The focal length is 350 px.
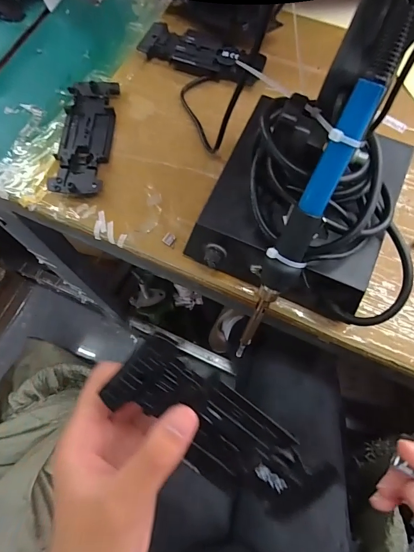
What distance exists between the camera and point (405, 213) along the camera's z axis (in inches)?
11.83

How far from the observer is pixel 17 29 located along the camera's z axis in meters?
0.38

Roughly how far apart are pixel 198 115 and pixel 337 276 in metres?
0.21

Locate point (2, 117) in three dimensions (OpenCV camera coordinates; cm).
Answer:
(-19.8, -15.3, 34.4)

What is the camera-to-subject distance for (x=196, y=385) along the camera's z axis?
0.17m

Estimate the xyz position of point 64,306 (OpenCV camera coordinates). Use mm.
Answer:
(-464, 98, 1151)

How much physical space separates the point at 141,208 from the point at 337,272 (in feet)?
0.56

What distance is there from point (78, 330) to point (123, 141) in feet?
3.18

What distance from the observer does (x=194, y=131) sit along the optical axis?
1.085ft

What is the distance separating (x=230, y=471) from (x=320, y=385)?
317 mm

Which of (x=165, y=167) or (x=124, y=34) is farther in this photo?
(x=124, y=34)

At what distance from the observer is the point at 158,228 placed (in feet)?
0.98

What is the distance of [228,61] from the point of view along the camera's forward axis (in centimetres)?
34.7

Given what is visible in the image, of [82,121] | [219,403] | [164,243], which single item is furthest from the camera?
[82,121]

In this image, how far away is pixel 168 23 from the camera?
0.37m

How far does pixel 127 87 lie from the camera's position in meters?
0.35

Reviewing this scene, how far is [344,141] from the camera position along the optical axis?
173 millimetres

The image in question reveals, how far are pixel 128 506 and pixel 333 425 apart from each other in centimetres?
38.7

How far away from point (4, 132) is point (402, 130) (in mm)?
377

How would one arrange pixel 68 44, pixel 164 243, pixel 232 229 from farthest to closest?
pixel 68 44
pixel 164 243
pixel 232 229

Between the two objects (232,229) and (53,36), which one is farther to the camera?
(53,36)

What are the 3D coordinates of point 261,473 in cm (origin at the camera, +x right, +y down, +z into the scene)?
(2.7, 9.9, 17.7)

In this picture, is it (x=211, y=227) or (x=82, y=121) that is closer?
(x=211, y=227)
